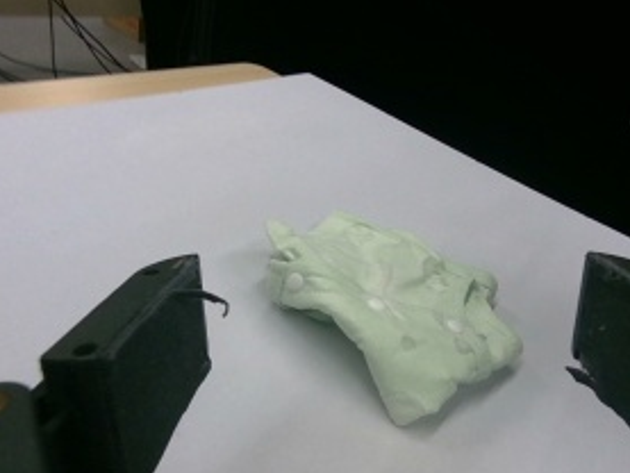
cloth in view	Y
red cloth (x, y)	Not found
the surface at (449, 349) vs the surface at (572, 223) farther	surface at (572, 223)
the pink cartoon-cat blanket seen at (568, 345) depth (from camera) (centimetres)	No pink cartoon-cat blanket in view
